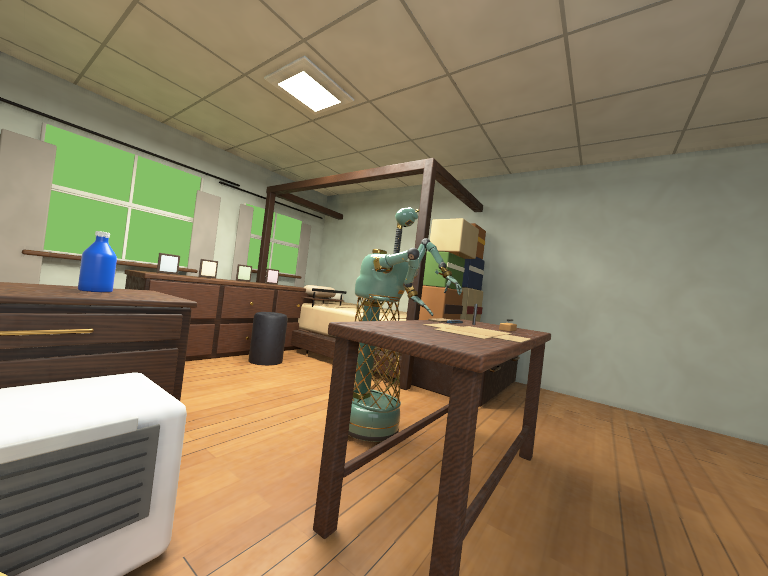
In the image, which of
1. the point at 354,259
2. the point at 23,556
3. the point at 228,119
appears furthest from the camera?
the point at 354,259

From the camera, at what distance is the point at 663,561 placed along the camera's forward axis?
4.003ft

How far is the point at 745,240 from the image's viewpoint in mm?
2819

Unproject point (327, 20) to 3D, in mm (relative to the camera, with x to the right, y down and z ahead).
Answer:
(-379, -1796, 2049)

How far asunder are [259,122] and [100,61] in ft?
4.486

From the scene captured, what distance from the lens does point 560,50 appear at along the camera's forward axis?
81.38 inches

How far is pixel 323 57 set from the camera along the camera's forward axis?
7.824 ft

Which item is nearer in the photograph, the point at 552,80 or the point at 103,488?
the point at 103,488

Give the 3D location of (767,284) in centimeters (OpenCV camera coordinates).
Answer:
(342.1, -3.1, 272.2)

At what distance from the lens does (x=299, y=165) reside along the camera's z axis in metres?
4.676

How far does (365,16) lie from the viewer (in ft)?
6.513

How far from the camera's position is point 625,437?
245.7cm

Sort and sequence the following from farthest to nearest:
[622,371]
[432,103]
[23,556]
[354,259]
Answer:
[354,259] > [622,371] > [432,103] > [23,556]

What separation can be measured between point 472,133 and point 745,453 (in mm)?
3610

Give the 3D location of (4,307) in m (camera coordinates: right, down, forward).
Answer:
(-1.272, 0.065, 1.023)

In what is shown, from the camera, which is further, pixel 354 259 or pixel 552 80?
pixel 354 259

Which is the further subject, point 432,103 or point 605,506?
point 432,103

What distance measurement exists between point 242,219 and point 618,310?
5.056 metres

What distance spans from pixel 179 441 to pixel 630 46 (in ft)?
10.533

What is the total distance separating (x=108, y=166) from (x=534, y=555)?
4953 mm

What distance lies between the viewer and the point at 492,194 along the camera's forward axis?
13.798 feet

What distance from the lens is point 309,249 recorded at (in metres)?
5.873

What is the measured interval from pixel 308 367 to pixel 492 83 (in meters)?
3.187
